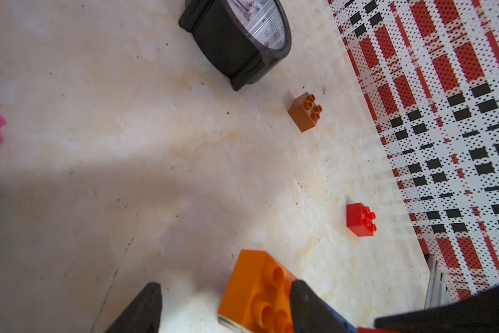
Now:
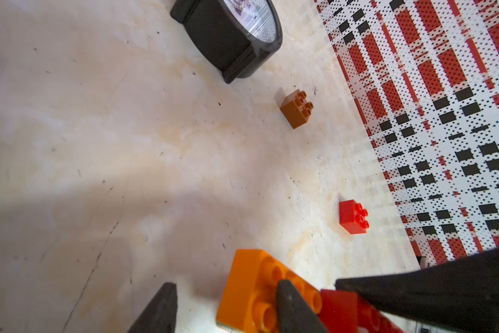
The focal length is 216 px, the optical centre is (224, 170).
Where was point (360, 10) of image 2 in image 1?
[372, 1]
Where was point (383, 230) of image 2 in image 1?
[390, 229]
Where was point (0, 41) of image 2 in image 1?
[19, 69]
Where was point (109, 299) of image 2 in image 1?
hidden
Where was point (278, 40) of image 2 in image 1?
[288, 45]
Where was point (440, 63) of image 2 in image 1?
[456, 57]
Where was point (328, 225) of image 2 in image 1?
[335, 228]
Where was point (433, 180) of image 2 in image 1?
[445, 178]
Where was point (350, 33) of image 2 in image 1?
[362, 26]
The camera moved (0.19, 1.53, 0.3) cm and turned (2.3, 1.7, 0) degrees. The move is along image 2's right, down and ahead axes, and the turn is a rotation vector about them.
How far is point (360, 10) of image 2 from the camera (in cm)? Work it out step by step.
In image 1: (372, 1)
Lens distortion: small, but non-square pixels can throw off triangulation
Estimated depth ≈ 52.0 cm
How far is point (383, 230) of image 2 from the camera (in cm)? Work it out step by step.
In image 1: (390, 229)
Lens distortion: small
Without the rotation = (390, 229) rotated by (-2.3, -1.7, 0) degrees = (382, 237)
Shift in y = 237 - 230 = 7 px, too small to triangulate
Estimated depth ≈ 38.1 cm
